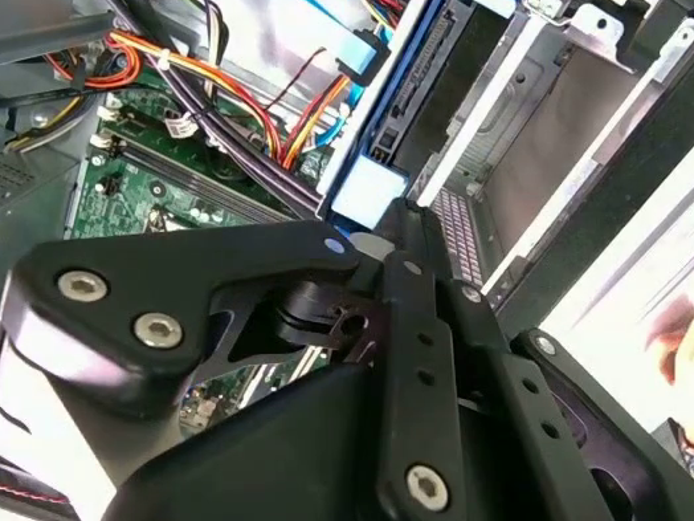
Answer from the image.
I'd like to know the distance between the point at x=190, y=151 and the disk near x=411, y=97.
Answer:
18.9 cm
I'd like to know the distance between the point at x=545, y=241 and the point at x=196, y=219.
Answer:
26.0 cm
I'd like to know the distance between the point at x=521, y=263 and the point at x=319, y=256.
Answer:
11.8 cm
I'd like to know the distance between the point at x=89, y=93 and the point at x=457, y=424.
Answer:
33.6 cm
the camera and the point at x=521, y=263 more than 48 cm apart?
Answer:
no
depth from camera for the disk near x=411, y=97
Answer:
Somewhere near 19.3 cm.
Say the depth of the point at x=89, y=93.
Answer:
About 33.2 cm.
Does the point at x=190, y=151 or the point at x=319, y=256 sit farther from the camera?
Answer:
The point at x=190, y=151 is more distant.
